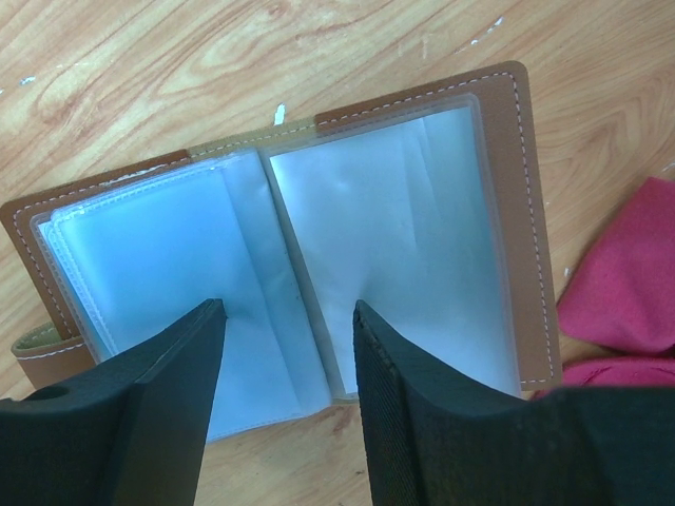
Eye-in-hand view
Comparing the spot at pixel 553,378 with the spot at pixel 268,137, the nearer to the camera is the spot at pixel 268,137.
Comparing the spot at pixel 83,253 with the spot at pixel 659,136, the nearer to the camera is the spot at pixel 83,253.
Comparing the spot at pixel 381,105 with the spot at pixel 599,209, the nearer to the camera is the spot at pixel 381,105.
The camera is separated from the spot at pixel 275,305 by 14 cm.
